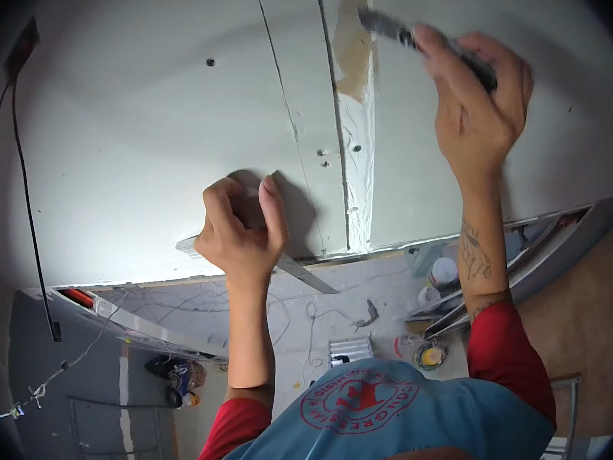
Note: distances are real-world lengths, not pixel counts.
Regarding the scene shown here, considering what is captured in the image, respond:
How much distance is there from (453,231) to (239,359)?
395 millimetres

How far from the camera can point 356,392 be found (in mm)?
302

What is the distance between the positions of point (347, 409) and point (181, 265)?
37.2cm

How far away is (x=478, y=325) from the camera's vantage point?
0.814ft

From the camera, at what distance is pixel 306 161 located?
0.723 feet

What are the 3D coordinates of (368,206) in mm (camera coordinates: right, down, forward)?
(77, -30, 287)

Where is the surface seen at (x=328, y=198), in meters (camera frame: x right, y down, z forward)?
(0.025, -0.036, 0.263)

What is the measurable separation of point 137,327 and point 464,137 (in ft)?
4.894

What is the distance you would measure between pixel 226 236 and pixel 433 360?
198.4 centimetres

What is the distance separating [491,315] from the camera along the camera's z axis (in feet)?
0.771

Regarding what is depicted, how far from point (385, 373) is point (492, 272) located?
279 millimetres

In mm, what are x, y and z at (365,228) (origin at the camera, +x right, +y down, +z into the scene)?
(82, -3, 323)

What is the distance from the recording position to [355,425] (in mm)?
211

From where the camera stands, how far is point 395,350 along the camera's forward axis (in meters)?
2.140

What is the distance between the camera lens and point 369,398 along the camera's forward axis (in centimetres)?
28.1

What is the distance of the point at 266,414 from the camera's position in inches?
11.35

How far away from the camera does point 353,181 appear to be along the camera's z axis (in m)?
0.252
